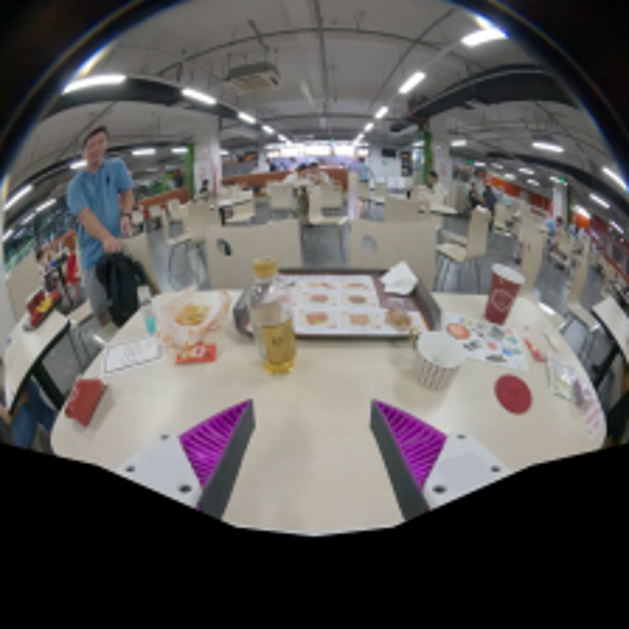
What's the z-distance of the spot at pixel (209, 122) from the camera? In meters, please. Approx. 4.832 meters.
What's the z-distance of the red cup seen at (504, 293) from the camera? In meters, please. Approx. 0.418 meters.
What's the z-distance of the bowl seen at (189, 321) from the camera? In meters, please. Approx. 0.447 meters.
What's the z-distance of the white ribbed cup seen at (436, 358) from the camera? In meters, please. Approx. 0.320 meters.
